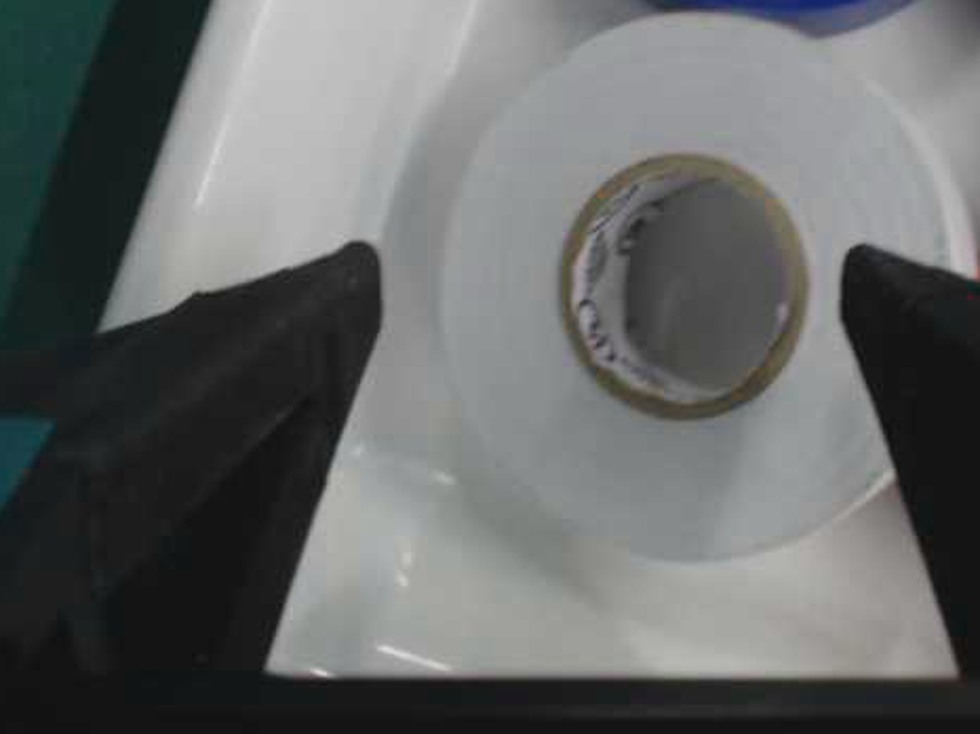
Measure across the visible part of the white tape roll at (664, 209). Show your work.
Real size ≈ 7.3 cm
Edge pixels: (595, 532), (796, 35)
Size in the image = sqrt((796 - 595)^2 + (532 - 35)^2) = 536 px
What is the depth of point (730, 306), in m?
0.209
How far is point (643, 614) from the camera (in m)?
0.208
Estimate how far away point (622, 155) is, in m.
0.190
